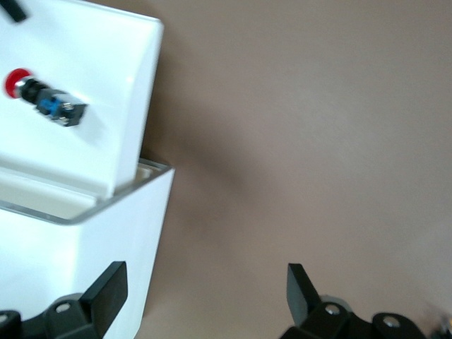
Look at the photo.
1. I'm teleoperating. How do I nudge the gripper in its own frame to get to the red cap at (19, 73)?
23.1 cm to the left / 15.4 cm up / 17.4 cm forward
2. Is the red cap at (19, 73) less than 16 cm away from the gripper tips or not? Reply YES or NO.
NO
